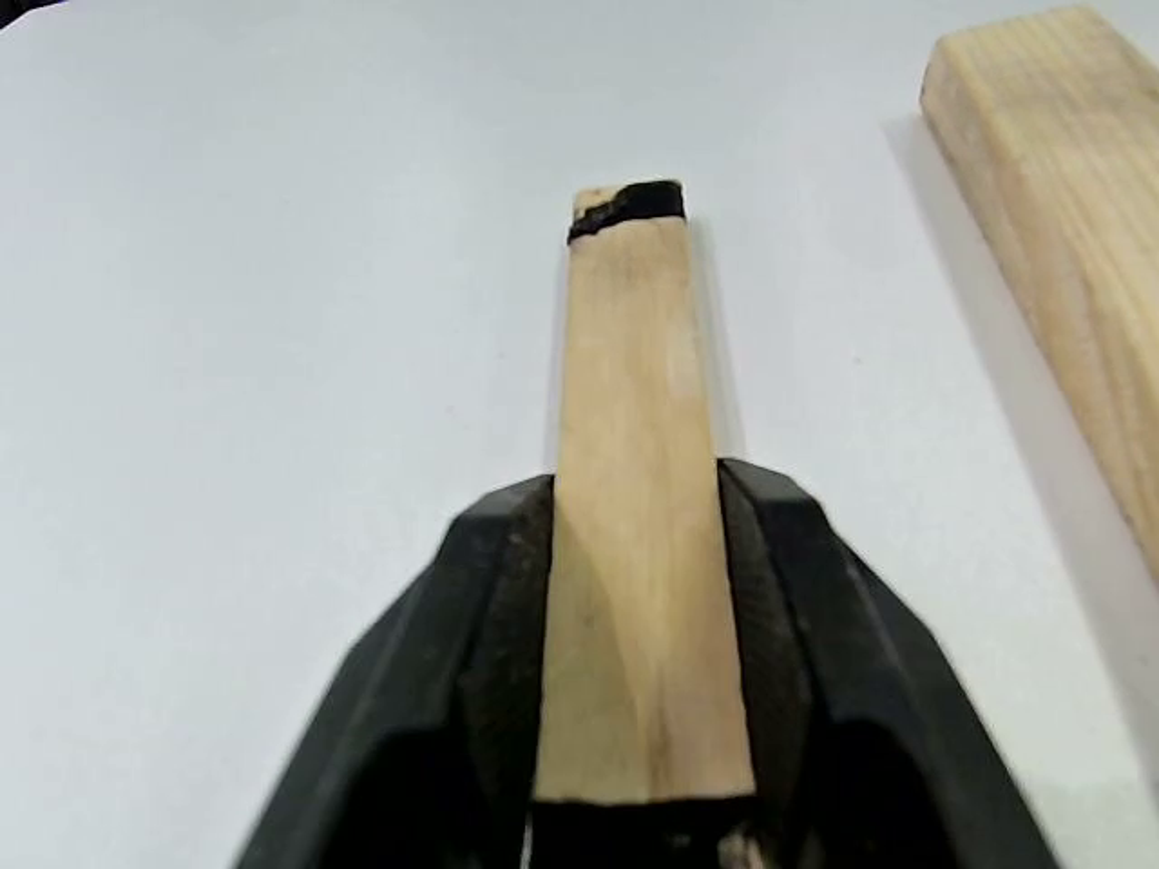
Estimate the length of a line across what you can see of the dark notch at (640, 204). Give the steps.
Actual size ≈ 2.6 cm
Edge pixels: (574, 219), (682, 195)
Size in the image = sqrt((682 - 574)^2 + (219 - 195)^2) = 111 px
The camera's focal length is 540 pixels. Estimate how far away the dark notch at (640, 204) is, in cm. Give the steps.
Distance = focal length * actual size / size in the image = 540 * 2.6 / 111 = 12.6 cm
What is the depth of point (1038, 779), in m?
0.081
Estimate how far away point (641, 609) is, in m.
0.082
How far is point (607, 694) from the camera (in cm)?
7.7
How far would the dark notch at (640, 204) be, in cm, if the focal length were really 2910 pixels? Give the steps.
Distance = focal length * actual size / size in the image = 2910 * 2.6 / 111 = 68.2 cm
